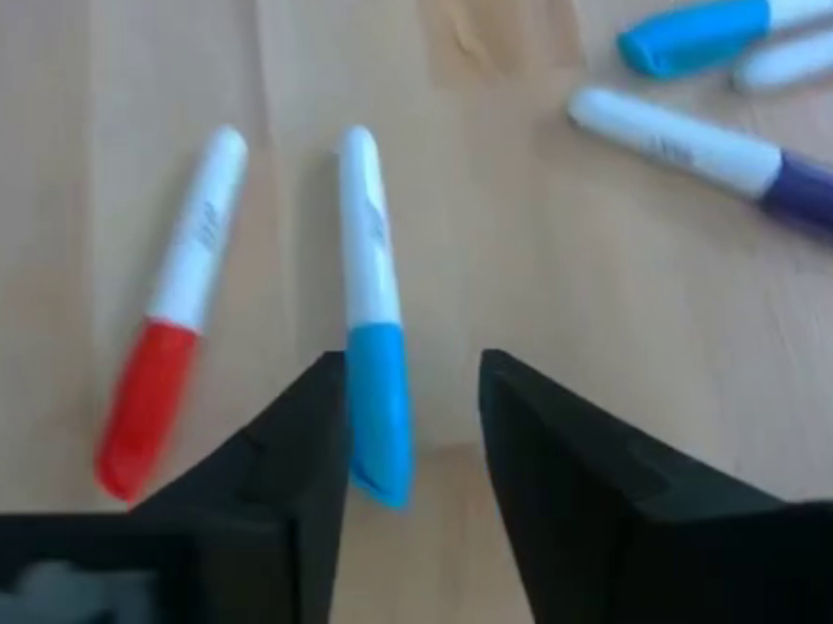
Splitting the photo down the middle, which half would be wrong to throw away if the purple-capped marker at pixel column 759, row 167 is needed, left or right? right
As the camera sees it, on which side, left or right, is the blue-capped marker at pixel column 370, row 312 free to be touched without a sideways swipe also catching the purple-capped marker at pixel column 759, row 167? left
If the picture were rotated 90 degrees to the left, would the red-capped marker at pixel column 167, row 321 sit above or below the blue-capped marker at pixel column 370, row 312? below
If the gripper ignored the item closer to the image's bottom edge, which of the purple-capped marker at pixel column 759, row 167 or the blue-capped marker at pixel column 370, row 312 would it pick? the purple-capped marker
Facing the same way as the lens, would the red-capped marker at pixel column 167, row 321 be off to your right or left? left
